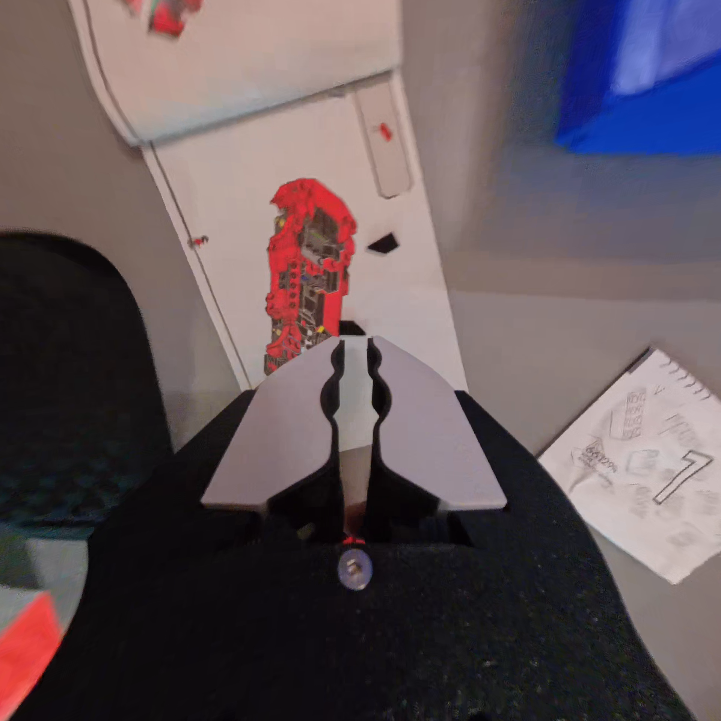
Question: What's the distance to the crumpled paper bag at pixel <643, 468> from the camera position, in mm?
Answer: It's about 175 mm away.

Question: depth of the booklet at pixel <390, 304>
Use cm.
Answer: Roughly 16.2 cm from the viewpoint.

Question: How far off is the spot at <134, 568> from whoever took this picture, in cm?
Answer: It's about 5.3 cm away.

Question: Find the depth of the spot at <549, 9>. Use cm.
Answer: Approximately 12.7 cm.

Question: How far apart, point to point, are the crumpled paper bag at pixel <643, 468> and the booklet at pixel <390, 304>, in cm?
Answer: Around 17.5 cm, point to point.

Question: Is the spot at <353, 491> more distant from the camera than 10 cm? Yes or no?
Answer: Yes.

